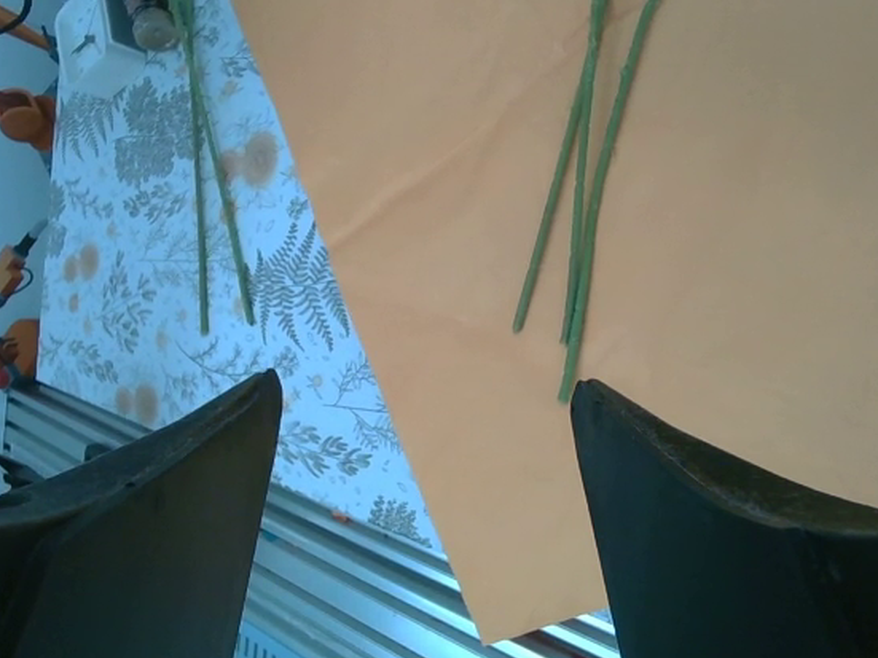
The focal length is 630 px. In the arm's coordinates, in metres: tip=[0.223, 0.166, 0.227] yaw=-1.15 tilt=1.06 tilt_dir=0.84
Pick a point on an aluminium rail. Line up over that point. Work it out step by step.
Aluminium rail: at (333, 567)
Spot straight below the gripper: (672, 364)
Gap right in the picture ≈ -0.242 m
Gap up in the picture ≈ -0.157 m
Picture right, in the arm's axes = (cos(yaw), sin(yaw)) = (cos(-1.15), sin(-1.15)) = (0.408, -0.913)
Picture up, in the arm's axes = (-sin(yaw), cos(yaw)) = (0.913, 0.408)
Move = gap right × picture right + gap up × picture up = -0.242 × (0.408, -0.913) + (-0.157) × (0.913, 0.408) = (-0.242, 0.157) m
New position = tip + move = (0.223, 0.166) + (-0.242, 0.157) = (-0.019, 0.323) m
Length of the move = √((-0.242)² + 0.157²) = 0.288 m
Lined up before moving (within 0.02 m)? 0.288 ≥ 0.02, so no
